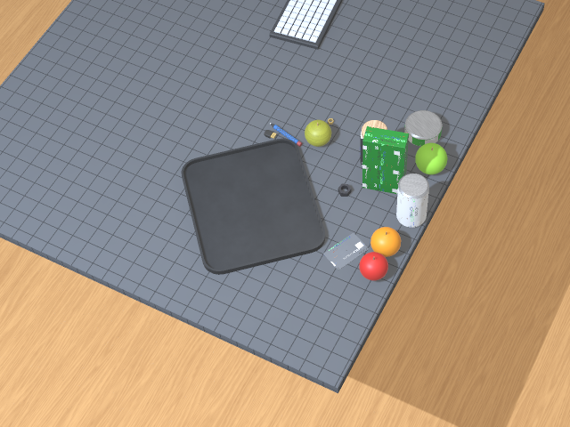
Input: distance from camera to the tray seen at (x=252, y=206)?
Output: Approximately 2.5 m.
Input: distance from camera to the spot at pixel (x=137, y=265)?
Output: Approximately 2.4 m.
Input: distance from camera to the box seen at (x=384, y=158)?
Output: Approximately 2.4 m.
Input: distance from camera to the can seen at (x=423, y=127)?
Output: Approximately 2.5 m.
